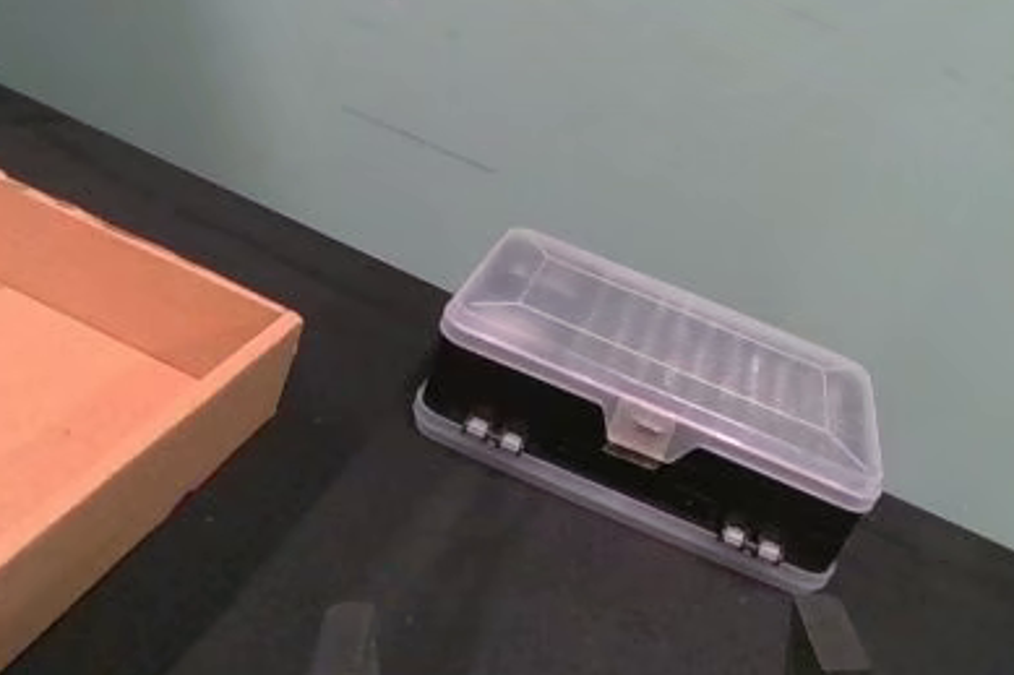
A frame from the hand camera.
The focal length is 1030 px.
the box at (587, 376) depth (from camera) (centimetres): 33.7
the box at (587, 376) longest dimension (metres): 0.152
